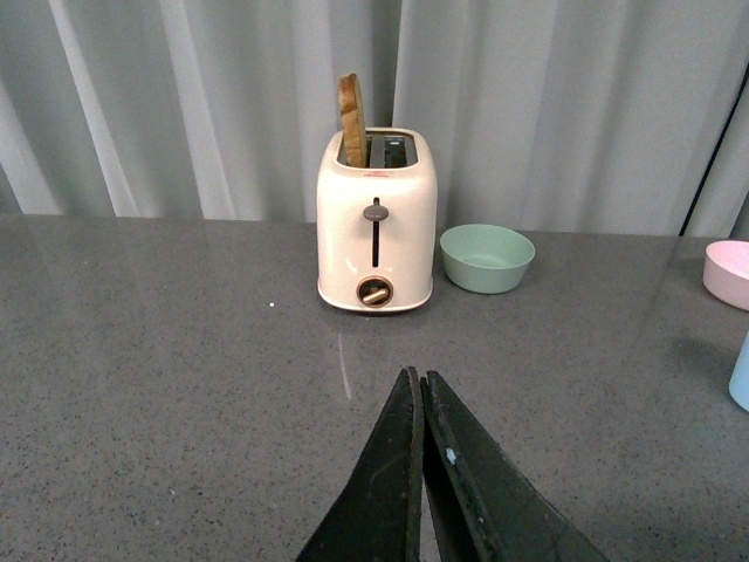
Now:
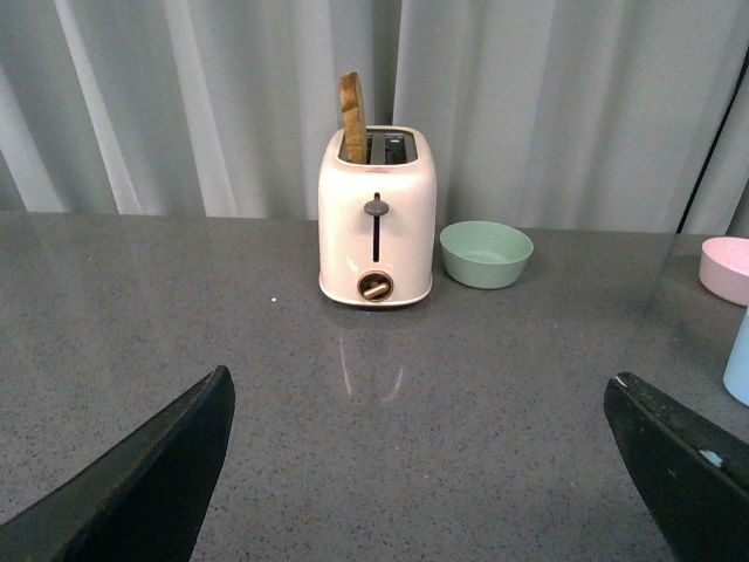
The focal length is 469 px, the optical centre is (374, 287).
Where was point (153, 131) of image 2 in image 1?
[150, 133]
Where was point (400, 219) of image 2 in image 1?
[400, 224]
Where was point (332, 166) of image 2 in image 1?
[331, 170]
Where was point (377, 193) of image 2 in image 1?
[376, 198]
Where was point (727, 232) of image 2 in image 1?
[730, 235]
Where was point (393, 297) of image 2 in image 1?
[393, 303]
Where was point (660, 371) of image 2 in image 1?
[664, 379]
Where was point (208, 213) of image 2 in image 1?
[206, 215]
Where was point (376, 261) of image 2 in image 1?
[375, 266]
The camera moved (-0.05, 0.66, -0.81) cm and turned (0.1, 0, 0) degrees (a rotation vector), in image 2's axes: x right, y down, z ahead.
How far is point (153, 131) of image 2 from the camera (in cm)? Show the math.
Match in image 1: (150, 133)
Lens distortion: small
Without the rotation = (150, 133) rotated by (-0.1, 0, 0) degrees = (150, 134)
Disparity in x = 150 − 153 = -3 px, too small to triangulate
Depth ≈ 70.9 cm
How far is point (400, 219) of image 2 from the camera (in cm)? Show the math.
Match in image 1: (400, 224)
Lens distortion: small
Without the rotation = (400, 224) rotated by (-0.1, 0, 0) degrees = (400, 225)
Disparity in y = 225 − 219 = 6 px, too small to triangulate
Depth ≈ 47.1 cm
